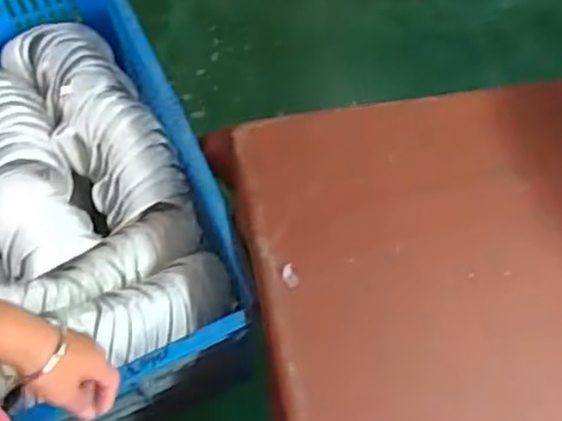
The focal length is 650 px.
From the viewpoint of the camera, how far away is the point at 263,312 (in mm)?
767

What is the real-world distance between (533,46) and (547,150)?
1.128m

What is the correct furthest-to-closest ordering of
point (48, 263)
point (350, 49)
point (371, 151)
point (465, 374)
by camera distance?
1. point (350, 49)
2. point (48, 263)
3. point (371, 151)
4. point (465, 374)

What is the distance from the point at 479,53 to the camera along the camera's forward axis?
1.842m

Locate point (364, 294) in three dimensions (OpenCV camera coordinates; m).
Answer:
(0.098, 0.096, 0.782)

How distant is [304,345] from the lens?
751 millimetres

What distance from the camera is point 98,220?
40.32 inches

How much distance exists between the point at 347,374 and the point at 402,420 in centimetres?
7.3

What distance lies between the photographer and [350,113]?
2.836ft

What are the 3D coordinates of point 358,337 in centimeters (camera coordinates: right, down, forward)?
(8.8, 14.2, 76.1)

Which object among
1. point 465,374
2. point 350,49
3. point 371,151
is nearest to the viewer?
point 465,374

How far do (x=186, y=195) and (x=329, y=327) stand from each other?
14.40 inches

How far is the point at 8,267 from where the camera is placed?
94.8 centimetres

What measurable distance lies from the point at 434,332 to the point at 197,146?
0.377 metres

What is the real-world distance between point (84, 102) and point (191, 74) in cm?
77.1

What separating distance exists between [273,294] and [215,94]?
107.6 centimetres

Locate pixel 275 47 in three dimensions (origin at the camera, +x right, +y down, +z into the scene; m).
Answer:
(-0.016, -0.457, 1.786)

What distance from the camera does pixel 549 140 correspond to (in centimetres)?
85.6

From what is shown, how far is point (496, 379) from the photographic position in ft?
2.450

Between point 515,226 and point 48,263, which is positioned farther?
point 48,263

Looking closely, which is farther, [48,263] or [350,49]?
[350,49]

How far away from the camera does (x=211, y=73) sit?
1.758m
